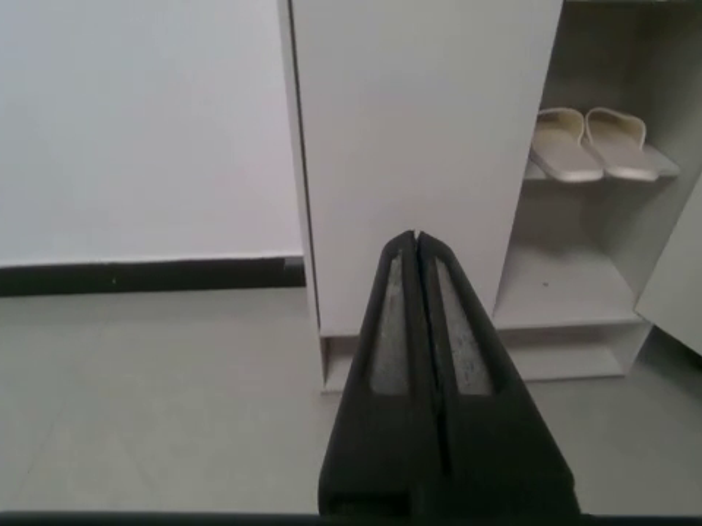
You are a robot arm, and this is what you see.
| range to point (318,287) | 22.4 in. |
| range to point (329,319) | 23.8 in. |
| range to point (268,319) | 33.1 in. |
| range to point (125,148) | 29.2 in. |
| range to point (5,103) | 27.4 in. |
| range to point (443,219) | 20.7 in. |
